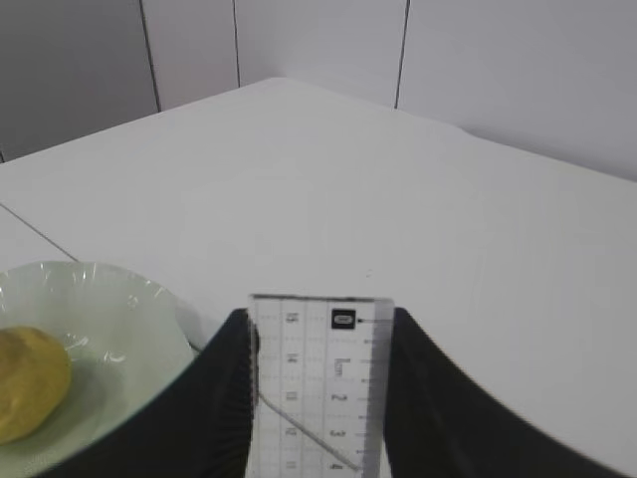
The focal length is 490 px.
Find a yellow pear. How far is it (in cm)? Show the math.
Location: (30, 382)
Endpoints: (35, 329), (35, 429)
Size in the image = 429 - 329 = 100 px
Actual size ~ 6.4 cm
Depth = focal length * actual size / size in the image = 490 * 6.4 / 100 = 31.4 cm
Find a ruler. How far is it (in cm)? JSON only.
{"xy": [320, 382], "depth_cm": 10.8}
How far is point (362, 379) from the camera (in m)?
0.11
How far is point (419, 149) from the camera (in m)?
0.75
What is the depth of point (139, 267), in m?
0.49
